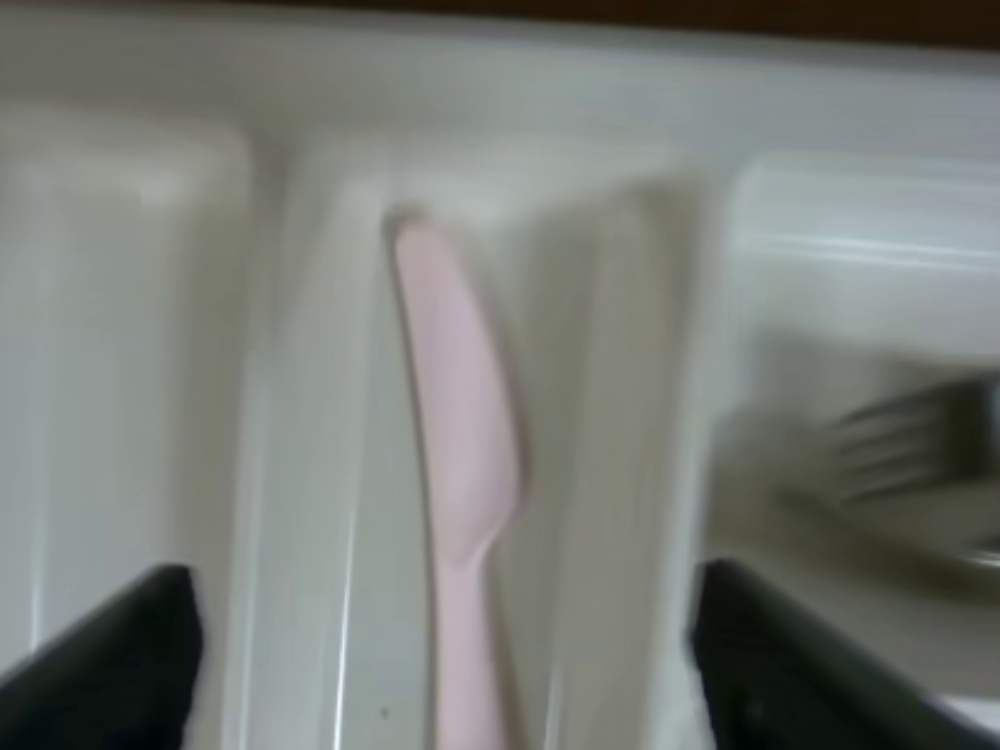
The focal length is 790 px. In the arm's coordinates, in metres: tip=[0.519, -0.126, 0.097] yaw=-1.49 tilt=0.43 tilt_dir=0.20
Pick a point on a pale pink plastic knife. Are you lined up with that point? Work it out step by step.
Pale pink plastic knife: at (469, 445)
Spot straight below the gripper: (470, 453)
Gap right in the picture ≈ 0.000 m
Gap up in the picture ≈ 0.002 m
Picture right, in the arm's axes = (cos(yaw), sin(yaw)) = (cos(-1.49), sin(-1.49)) = (0.081, -0.997)
Picture up, in the arm's axes = (-sin(yaw), cos(yaw)) = (0.997, 0.081)
Move = gap right × picture right + gap up × picture up = 0.000 × (0.081, -0.997) + 0.002 × (0.997, 0.081) = (0.002, 0.000) m
New position = tip + move = (0.519, -0.126) + (0.002, 0.000) = (0.521, -0.126) m
Distance to move = √(0.002² + 0.000²) = 0.002 m
Lined up (within 0.02 m)? 0.002 < 0.02, so yes
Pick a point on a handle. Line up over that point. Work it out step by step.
Handle: at (469, 712)
Spot straight below the gripper: (470, 453)
Gap right in the picture ≈ 0.001 m
Gap up in the picture ≈ -0.065 m
Picture right, in the arm's axes = (cos(yaw), sin(yaw)) = (cos(-1.49), sin(-1.49)) = (0.081, -0.997)
Picture up, in the arm's axes = (-sin(yaw), cos(yaw)) = (0.997, 0.081)
Move = gap right × picture right + gap up × picture up = 0.001 × (0.081, -0.997) + (-0.065) × (0.997, 0.081) = (-0.065, -0.006) m
New position = tip + move = (0.519, -0.126) + (-0.065, -0.006) = (0.454, -0.132) m
Distance to move = √((-0.065)² + (-0.006)²) = 0.065 m
Lined up to begin with (within 0.02 m)? 0.065 ≥ 0.02, so no
